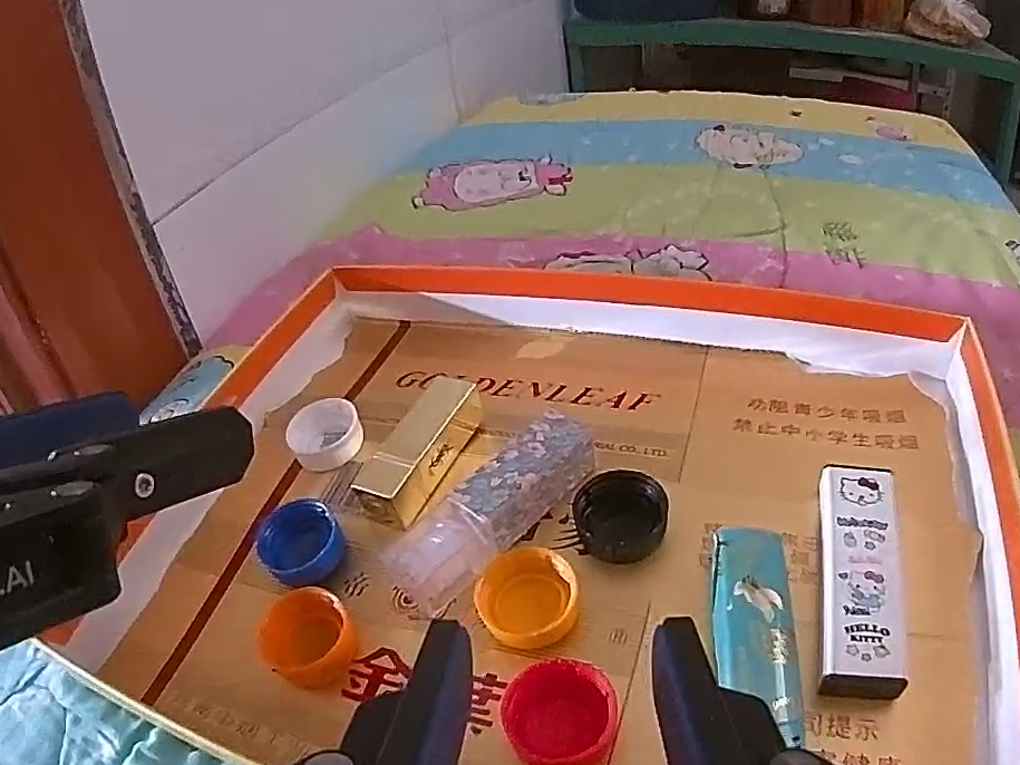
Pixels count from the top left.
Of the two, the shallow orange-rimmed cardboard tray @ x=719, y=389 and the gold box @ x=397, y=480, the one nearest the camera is the gold box.
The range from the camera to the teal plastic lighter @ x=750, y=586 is 19cm.
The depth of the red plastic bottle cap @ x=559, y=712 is 18cm.
